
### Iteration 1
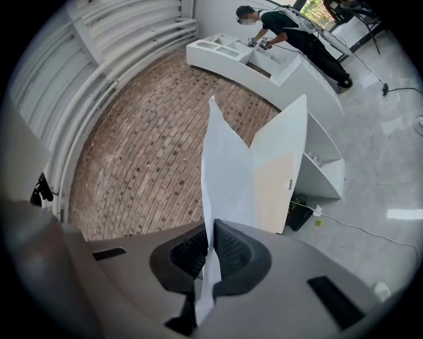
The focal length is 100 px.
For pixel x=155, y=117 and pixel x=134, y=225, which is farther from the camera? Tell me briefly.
The more distant is pixel x=155, y=117.

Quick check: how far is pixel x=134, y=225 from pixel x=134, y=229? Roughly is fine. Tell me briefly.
roughly 0.05 m

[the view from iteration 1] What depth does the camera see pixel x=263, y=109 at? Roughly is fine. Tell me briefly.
I'd estimate 1.09 m.


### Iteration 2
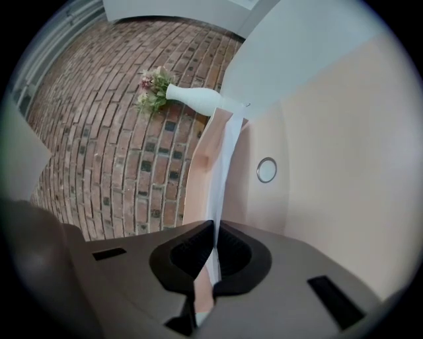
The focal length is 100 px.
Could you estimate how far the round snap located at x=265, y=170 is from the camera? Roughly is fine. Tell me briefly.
That's 0.11 m.

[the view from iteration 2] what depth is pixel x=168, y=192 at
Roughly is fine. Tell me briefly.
Looks like 0.40 m.

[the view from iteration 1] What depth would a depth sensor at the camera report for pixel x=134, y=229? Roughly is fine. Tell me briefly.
Estimated at 0.74 m.

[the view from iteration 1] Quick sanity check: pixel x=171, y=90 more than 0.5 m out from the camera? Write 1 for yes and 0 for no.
1

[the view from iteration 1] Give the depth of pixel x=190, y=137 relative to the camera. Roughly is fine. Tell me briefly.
0.91 m, roughly.

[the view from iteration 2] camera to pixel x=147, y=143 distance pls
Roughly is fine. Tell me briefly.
The camera is 0.36 m from pixel x=147, y=143.

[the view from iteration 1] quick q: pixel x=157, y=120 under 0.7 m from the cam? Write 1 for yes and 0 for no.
0

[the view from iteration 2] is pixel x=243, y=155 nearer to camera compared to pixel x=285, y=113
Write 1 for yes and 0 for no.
0

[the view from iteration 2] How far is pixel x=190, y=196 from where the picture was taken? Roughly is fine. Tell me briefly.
That's 0.31 m.

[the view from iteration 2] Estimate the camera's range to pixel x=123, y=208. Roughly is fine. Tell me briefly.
Looks like 0.34 m.

